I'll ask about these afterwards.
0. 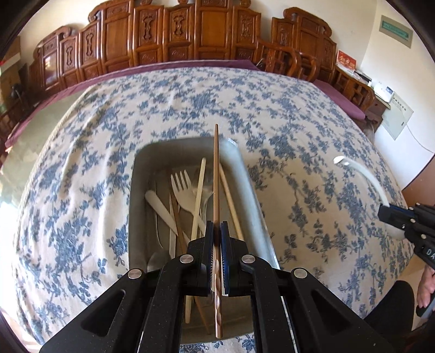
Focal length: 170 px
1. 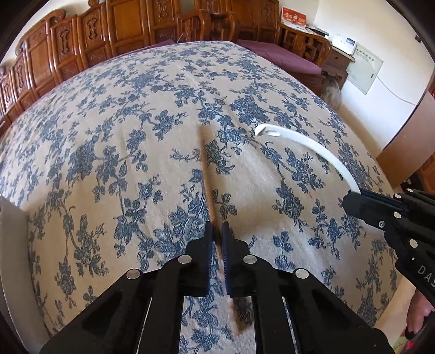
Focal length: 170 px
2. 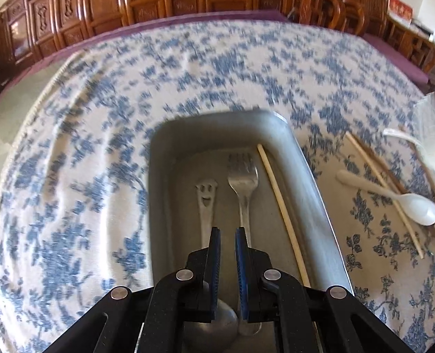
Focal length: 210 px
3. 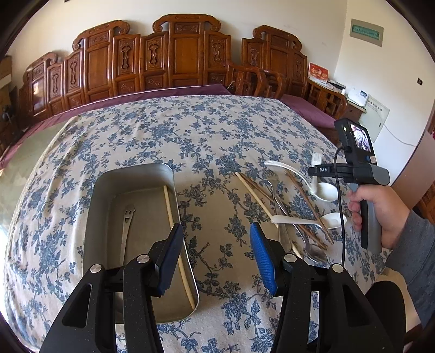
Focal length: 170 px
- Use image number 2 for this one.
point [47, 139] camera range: 259mm
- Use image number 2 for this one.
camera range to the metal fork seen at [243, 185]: 187mm
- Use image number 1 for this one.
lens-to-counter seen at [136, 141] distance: 170mm
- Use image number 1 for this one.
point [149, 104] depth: 206mm
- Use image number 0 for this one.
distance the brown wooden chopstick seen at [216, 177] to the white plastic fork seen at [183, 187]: 61mm
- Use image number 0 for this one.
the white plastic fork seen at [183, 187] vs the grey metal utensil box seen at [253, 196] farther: The white plastic fork
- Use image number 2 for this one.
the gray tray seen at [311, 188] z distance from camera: 149mm
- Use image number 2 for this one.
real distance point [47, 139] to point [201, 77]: 273mm
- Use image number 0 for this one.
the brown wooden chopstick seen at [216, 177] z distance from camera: 151mm
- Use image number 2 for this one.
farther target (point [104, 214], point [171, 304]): Point [104, 214]
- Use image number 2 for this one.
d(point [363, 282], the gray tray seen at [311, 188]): 111mm
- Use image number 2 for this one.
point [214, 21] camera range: 492mm
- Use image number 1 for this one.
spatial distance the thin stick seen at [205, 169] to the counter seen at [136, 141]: 89mm
